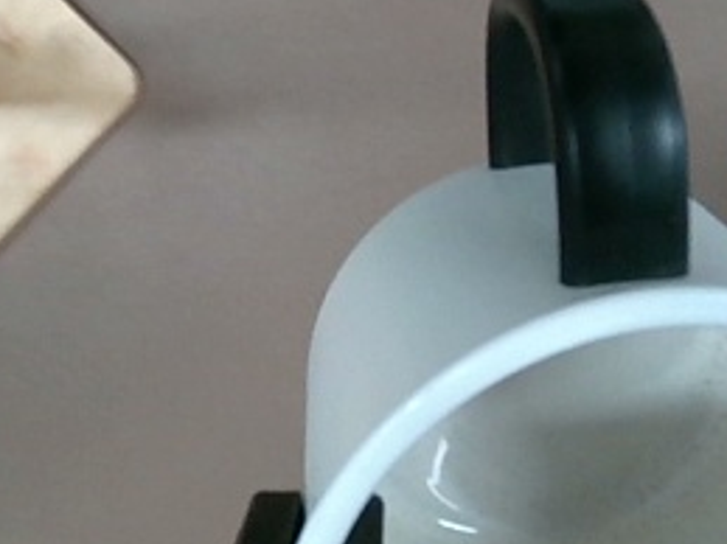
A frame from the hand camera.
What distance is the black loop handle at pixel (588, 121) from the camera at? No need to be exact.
It's roughly 5 inches from the lens.
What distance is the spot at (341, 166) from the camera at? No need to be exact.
It's roughly 19 inches from the lens.
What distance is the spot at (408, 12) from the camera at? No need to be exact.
It's roughly 19 inches from the lens.
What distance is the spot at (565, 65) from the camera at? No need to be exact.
It's roughly 5 inches from the lens.
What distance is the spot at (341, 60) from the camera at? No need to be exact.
It's roughly 19 inches from the lens.
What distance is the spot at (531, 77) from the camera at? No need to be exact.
It's roughly 7 inches from the lens.
